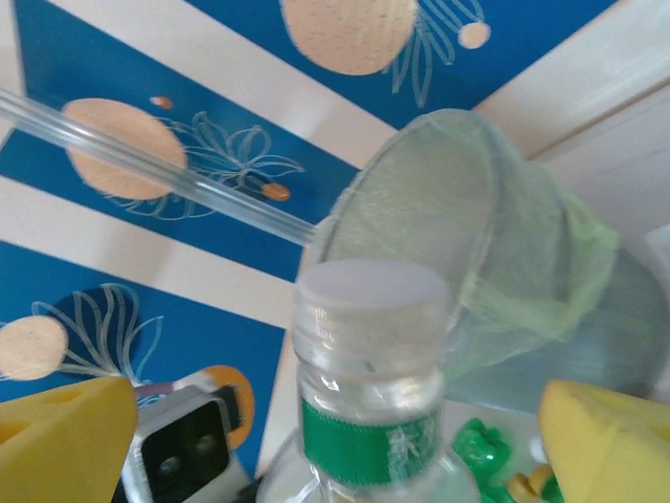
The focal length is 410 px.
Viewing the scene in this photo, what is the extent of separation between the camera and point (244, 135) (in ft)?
2.423

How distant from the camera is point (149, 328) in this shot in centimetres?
76.3

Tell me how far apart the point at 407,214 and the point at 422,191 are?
0.116 feet

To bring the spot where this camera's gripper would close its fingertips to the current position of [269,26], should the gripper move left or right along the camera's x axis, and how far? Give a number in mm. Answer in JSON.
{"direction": "left", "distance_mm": 85}

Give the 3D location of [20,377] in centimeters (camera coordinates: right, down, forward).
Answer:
(-49.5, 20.0, 64.4)

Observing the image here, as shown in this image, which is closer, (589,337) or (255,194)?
(589,337)

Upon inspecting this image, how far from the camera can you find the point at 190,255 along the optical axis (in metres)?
0.846

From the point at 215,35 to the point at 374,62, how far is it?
0.731ft

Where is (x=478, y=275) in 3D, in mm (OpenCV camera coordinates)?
(91, 15, 257)

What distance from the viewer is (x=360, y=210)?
0.490 m

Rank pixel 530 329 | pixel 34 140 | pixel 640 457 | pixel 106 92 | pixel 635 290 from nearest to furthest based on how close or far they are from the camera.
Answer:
1. pixel 640 457
2. pixel 530 329
3. pixel 635 290
4. pixel 106 92
5. pixel 34 140

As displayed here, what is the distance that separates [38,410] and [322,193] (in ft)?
2.629

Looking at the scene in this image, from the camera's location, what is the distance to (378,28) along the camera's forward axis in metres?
0.516

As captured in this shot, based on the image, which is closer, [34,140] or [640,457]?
[640,457]

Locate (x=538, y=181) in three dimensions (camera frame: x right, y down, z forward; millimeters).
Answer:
(150, -51, 298)

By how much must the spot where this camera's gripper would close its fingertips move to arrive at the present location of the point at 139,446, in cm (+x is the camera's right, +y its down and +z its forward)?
(-8.4, 5.0, 8.0)

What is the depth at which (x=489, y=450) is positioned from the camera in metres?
0.479

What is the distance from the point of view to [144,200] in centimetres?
83.1

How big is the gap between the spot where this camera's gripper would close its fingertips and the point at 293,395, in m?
0.825

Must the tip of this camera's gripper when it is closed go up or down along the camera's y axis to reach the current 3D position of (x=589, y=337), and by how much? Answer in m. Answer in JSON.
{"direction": "down", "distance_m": 0.037}

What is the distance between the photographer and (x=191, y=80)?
0.644 m

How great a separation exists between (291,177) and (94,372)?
499 mm

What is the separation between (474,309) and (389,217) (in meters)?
0.251

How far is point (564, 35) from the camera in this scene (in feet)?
1.588

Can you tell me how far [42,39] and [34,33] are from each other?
1.1 centimetres

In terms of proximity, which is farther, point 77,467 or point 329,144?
point 329,144

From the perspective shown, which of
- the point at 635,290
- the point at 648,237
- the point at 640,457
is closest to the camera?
the point at 640,457
